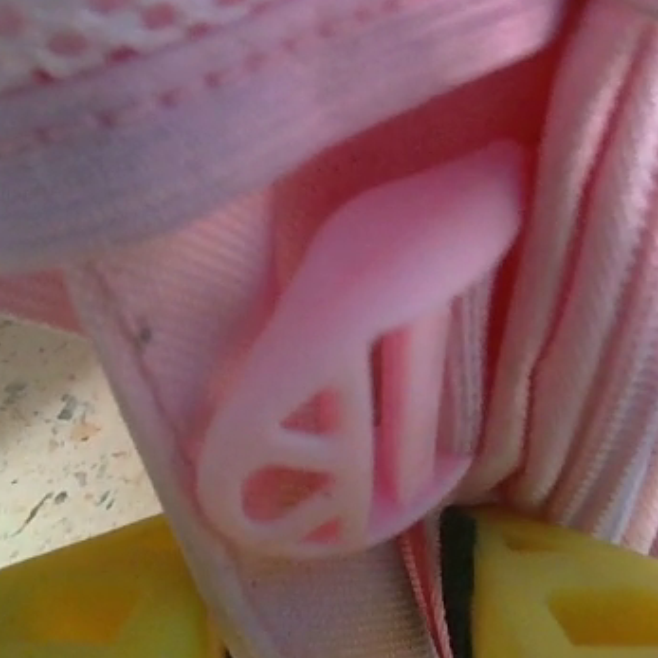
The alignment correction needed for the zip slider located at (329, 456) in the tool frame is 0.1 cm left and 3.3 cm up.
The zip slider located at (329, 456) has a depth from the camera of 5.8 cm.
